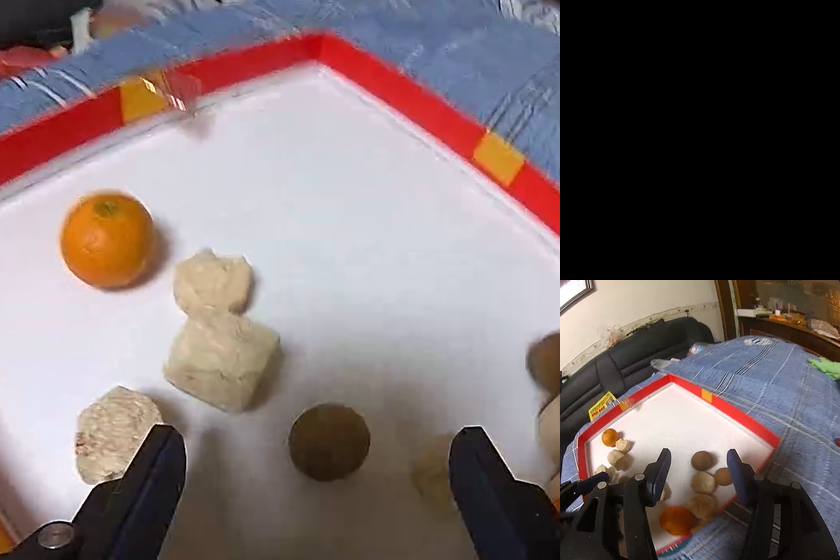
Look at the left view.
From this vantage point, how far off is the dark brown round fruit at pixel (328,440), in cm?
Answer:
Around 14.2 cm.
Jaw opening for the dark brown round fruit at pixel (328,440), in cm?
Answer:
2.5 cm
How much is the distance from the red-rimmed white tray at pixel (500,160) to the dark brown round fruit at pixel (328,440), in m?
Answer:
Around 0.171 m, point to point.
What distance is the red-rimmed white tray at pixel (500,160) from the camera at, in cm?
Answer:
It's roughly 23.1 cm from the lens.
